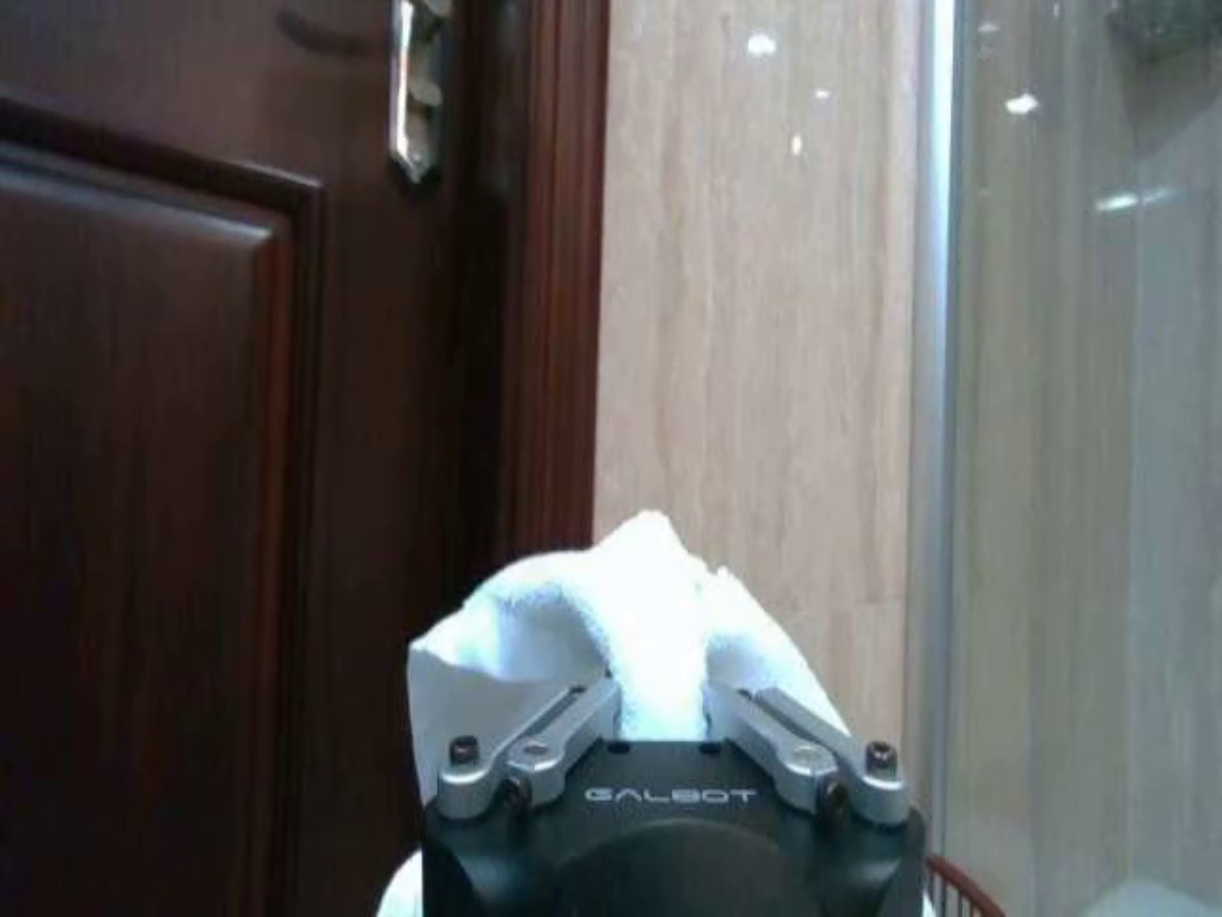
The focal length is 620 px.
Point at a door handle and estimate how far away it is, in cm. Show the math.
Location: (417, 128)
Edge pixels: (390, 92), (443, 92)
Apparent size = 443 − 390 = 53 px
Real size ≈ 4.4 cm
Depth = focal length × real size ÷ apparent size = 620 × 4.4 ÷ 53 = 51.5 cm
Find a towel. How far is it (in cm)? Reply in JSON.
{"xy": [631, 606], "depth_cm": 19.4}
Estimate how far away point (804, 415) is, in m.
0.674
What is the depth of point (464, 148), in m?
0.555
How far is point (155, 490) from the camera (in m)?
0.445
